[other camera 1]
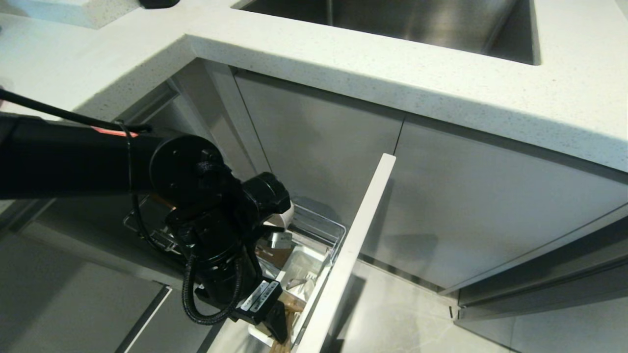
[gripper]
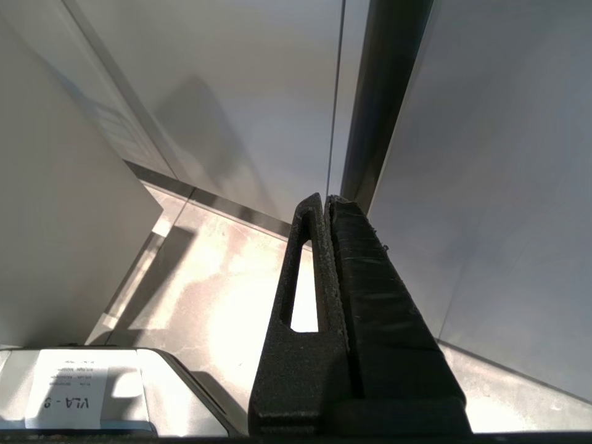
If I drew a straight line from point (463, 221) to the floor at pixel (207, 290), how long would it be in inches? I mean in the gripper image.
Approx. 24.0 inches.
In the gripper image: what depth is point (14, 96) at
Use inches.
Approx. 16.1 inches.
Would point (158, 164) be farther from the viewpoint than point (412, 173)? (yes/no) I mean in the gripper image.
Yes.
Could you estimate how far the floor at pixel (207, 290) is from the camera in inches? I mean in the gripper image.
Approx. 32.5 inches.
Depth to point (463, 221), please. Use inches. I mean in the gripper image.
Approx. 13.0 inches.
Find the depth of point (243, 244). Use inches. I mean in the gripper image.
Approx. 33.8 inches.
